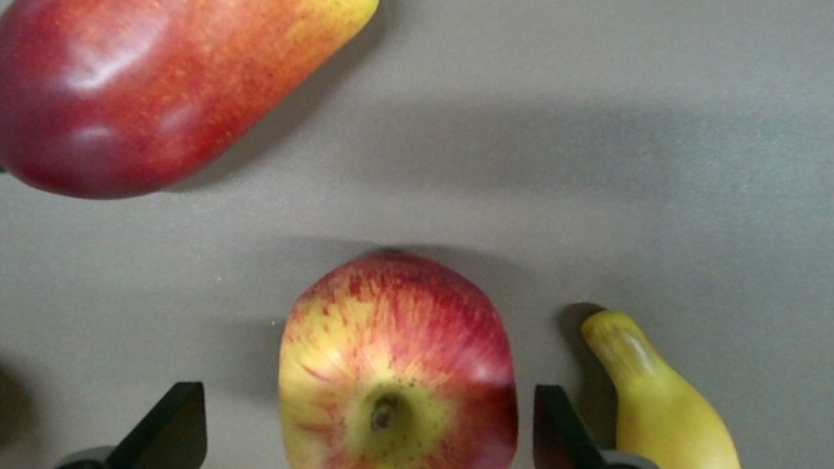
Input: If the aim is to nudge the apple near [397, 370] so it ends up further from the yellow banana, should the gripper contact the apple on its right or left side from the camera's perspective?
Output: Right.
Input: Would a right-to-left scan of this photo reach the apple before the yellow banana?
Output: No.
